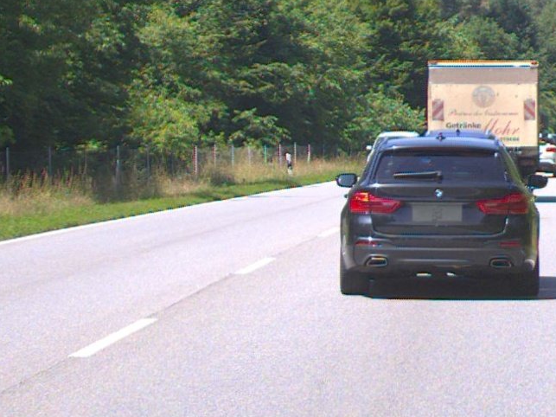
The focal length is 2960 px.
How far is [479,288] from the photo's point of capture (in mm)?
28865

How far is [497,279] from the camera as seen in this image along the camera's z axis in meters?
26.8

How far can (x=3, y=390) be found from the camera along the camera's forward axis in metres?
17.3

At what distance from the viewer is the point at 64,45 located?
218 feet
